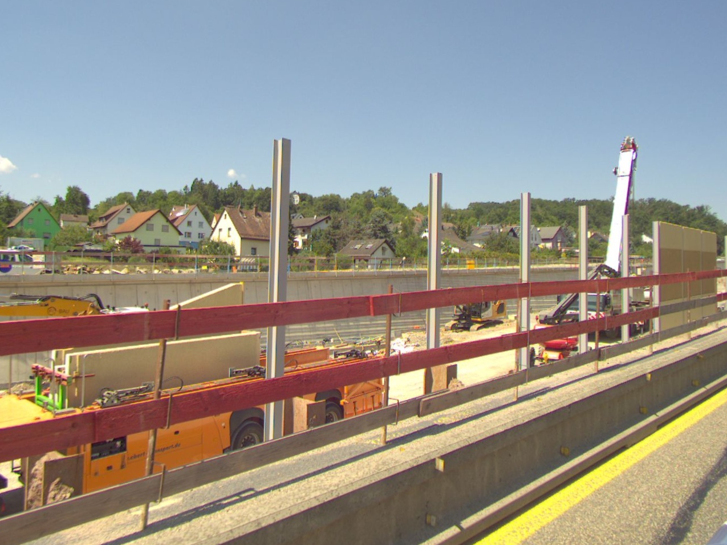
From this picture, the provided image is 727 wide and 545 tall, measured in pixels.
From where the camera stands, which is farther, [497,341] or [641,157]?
[641,157]

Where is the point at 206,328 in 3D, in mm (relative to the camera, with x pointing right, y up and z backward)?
(-3953, -1360, -13884)

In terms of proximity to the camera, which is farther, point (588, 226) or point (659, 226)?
point (659, 226)

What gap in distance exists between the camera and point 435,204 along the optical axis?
13510mm

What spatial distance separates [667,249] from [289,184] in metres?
25.5

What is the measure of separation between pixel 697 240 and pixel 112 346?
3362 cm

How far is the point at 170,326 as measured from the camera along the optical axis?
42.9 ft

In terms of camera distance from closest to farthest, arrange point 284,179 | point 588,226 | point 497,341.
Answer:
point 284,179 → point 588,226 → point 497,341

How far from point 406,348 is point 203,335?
21536mm

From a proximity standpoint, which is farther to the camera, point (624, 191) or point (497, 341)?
point (624, 191)

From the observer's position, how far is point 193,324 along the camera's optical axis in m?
13.6

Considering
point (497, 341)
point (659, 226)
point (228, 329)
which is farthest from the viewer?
point (497, 341)

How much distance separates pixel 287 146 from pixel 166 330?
234 inches

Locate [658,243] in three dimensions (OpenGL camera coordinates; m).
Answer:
(13.93, 1.37, -29.16)

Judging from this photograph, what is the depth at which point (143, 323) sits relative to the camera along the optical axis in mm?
12505

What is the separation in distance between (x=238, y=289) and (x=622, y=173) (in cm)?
3875

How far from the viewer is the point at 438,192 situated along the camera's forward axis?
1333 cm

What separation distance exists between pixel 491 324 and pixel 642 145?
17.8m

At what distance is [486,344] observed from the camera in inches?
1387

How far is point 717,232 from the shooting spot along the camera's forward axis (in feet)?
130

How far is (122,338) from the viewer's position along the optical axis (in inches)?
477

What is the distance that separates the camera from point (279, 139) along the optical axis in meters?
9.61

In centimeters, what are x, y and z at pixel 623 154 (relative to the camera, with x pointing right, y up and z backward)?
(1946, 866, -4558)
